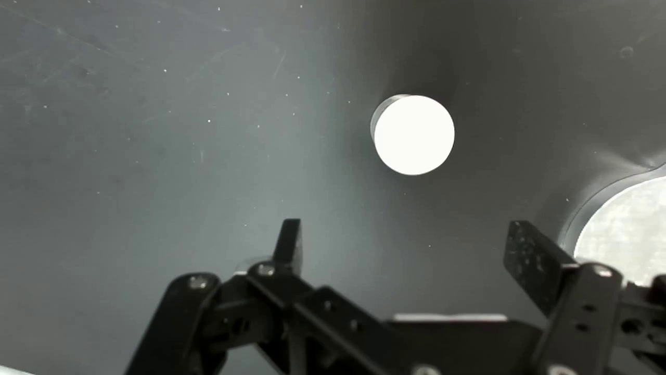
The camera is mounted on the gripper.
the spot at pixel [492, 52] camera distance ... 325 mm.
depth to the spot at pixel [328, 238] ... 377 mm.
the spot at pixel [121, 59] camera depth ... 341 mm.
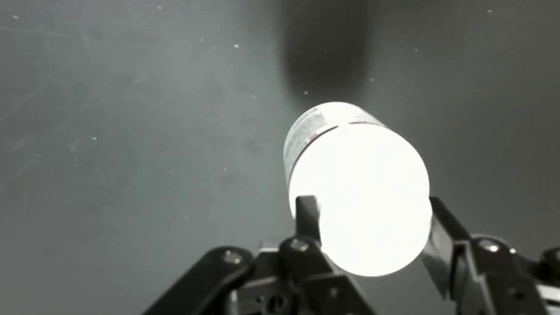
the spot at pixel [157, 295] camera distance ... 387 mm.
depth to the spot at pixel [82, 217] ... 352 mm.
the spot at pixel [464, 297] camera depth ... 125 mm.
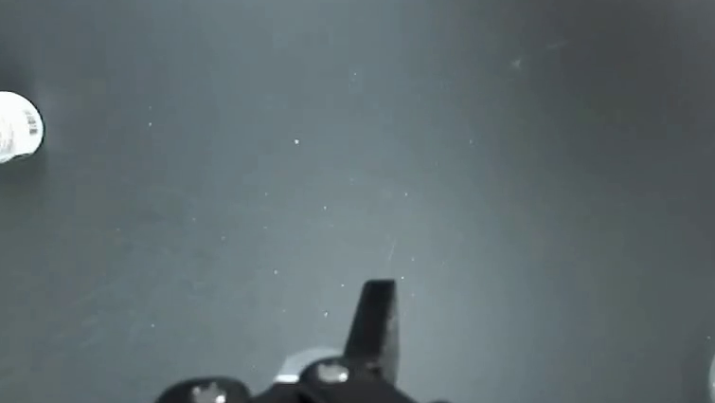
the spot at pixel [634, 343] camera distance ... 583 mm.
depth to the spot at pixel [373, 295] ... 147 mm.
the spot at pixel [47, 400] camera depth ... 667 mm.
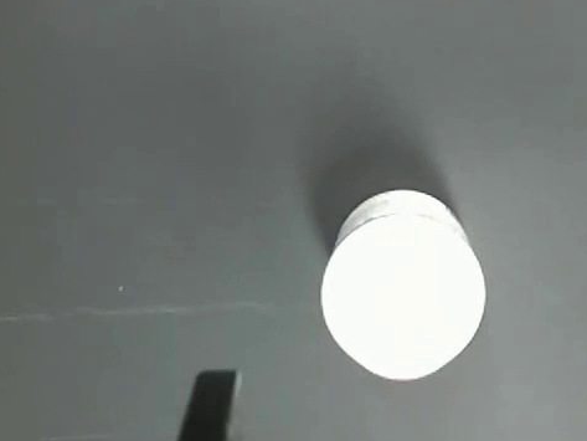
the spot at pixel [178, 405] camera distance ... 417 mm.
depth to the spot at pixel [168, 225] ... 402 mm.
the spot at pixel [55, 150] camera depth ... 402 mm.
